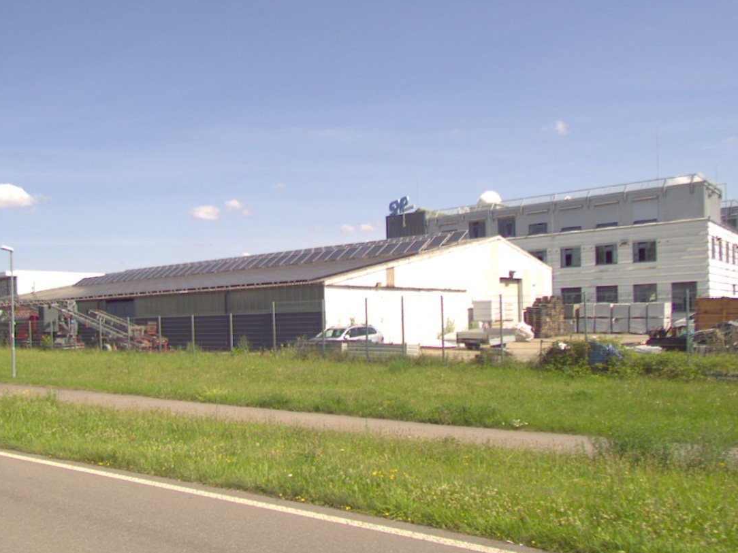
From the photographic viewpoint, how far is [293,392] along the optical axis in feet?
65.3

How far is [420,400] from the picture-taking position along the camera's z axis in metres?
18.1

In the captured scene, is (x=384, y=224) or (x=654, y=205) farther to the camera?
(x=384, y=224)

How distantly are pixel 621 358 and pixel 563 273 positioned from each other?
4901cm

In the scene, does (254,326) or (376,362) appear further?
(254,326)

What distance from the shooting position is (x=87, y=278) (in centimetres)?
6780

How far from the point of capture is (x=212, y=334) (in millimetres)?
29662

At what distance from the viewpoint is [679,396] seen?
17354 mm

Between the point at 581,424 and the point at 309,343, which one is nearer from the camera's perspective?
the point at 581,424

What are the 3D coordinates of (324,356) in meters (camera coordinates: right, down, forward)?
(-1.76, 3.00, 26.29)

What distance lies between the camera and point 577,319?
62787mm

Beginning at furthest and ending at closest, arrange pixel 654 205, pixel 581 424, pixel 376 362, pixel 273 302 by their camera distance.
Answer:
pixel 654 205 → pixel 273 302 → pixel 376 362 → pixel 581 424

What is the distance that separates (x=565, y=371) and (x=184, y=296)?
23.4m

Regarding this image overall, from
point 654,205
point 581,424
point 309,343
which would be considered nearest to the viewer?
point 581,424

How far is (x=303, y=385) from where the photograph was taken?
21.8 m

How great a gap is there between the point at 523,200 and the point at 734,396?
5672 cm

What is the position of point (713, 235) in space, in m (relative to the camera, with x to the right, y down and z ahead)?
(28.46, -3.10, 63.84)

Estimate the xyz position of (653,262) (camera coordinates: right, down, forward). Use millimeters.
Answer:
(24135, -1021, 64309)

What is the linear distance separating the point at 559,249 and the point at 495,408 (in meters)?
55.2

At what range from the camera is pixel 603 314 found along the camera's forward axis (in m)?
61.4

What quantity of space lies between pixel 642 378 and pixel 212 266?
39.2 m

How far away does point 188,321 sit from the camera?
37.8 metres

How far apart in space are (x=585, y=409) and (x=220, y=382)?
451 inches
